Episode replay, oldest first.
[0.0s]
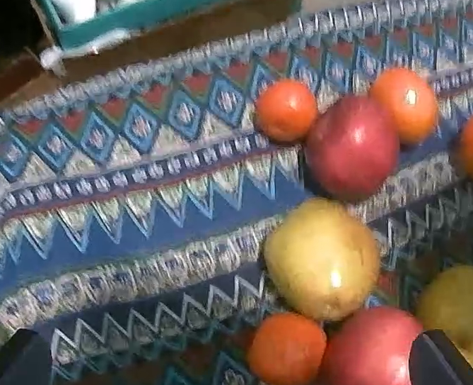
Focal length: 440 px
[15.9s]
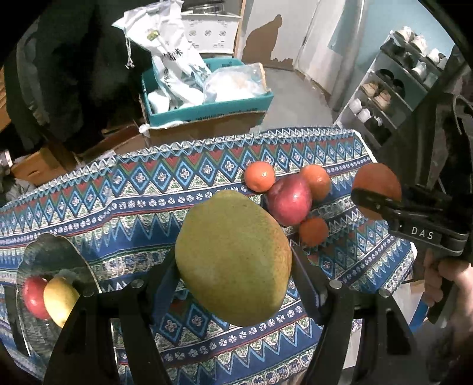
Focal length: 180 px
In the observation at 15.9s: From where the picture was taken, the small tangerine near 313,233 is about 0.251m away.
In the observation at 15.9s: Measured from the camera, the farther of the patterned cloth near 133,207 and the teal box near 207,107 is the teal box.
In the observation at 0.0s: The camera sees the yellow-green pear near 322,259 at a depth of 0.233m.
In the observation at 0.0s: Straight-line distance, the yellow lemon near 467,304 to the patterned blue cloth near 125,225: 0.229m.
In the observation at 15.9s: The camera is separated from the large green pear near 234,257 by 0.080m.
